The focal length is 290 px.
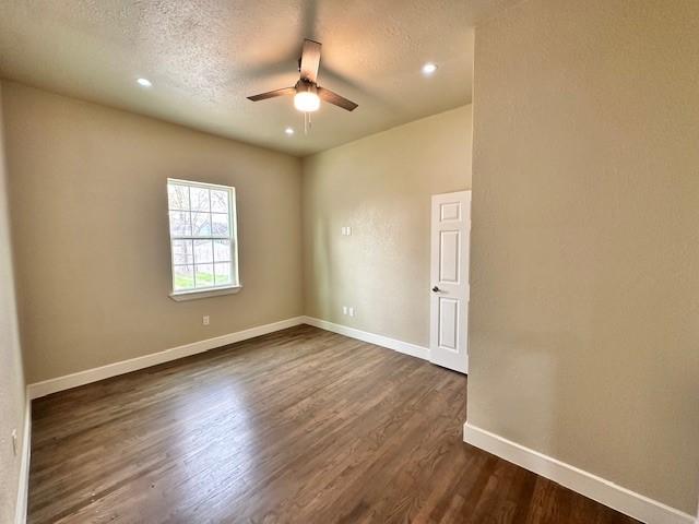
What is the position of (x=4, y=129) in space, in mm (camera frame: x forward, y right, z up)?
(2508, -2972, 1145)

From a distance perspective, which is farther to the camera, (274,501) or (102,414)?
(102,414)

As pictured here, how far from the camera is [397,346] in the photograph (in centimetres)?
385

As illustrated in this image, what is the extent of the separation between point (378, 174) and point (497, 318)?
8.55 ft

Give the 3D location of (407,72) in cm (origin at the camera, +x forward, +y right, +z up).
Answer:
(244, 49, 159)

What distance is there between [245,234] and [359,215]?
1718mm

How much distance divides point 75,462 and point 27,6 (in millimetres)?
2845

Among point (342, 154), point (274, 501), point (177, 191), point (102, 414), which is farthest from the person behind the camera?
point (342, 154)

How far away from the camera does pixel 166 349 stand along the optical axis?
357 cm

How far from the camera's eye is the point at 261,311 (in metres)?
4.55

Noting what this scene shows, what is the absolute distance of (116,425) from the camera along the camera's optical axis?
7.61 feet

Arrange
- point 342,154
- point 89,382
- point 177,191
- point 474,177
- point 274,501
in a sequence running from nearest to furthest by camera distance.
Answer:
point 274,501
point 474,177
point 89,382
point 177,191
point 342,154

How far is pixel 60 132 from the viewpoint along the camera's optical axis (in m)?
2.79

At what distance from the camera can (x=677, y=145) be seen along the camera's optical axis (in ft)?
4.45

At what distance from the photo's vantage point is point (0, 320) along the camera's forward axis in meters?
1.59

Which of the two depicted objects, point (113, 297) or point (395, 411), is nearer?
point (395, 411)

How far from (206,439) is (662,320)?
288cm

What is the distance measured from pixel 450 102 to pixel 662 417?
2.91m

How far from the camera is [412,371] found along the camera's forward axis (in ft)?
10.6

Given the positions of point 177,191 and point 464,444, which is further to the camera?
point 177,191

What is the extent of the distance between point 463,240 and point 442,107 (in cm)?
144

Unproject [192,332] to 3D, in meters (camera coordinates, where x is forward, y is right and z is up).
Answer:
(3.80, -2.05, -0.92)

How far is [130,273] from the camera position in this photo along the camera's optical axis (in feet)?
10.7
